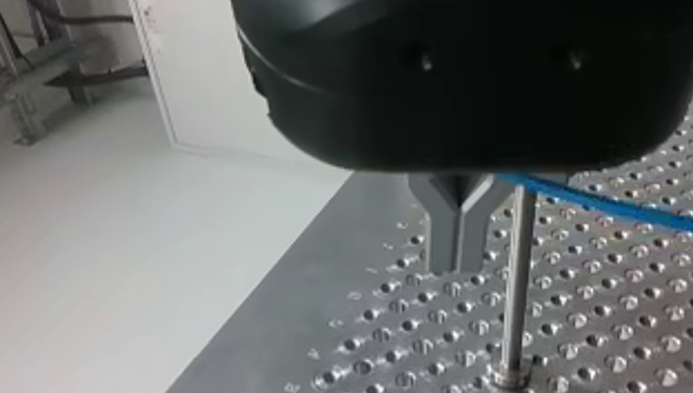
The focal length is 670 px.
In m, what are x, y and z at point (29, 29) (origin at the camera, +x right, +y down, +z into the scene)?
(-0.864, -0.456, 1.950)

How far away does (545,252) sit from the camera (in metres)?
0.343

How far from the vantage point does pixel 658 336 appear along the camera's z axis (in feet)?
0.948

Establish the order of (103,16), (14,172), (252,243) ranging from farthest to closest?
(103,16) → (14,172) → (252,243)

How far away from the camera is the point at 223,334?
1.037 ft

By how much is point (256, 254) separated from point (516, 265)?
1.252m

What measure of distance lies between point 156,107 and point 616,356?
192.2 cm

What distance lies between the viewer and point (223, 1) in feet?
4.905

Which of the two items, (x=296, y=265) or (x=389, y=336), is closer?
(x=389, y=336)

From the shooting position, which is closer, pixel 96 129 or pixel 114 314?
pixel 114 314

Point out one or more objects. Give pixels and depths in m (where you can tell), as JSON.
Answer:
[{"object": "cable", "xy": [691, 223]}, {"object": "post", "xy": [520, 274], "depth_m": 0.246}]

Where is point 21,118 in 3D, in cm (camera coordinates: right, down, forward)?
(-86.5, -20.7, 189.5)

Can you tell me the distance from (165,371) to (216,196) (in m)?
0.518

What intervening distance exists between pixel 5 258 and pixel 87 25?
0.757 metres

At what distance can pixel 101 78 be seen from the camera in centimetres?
202.7

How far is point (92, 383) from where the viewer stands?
123.8cm

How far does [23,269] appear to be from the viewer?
1.502m

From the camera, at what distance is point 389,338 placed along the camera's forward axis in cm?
30.3
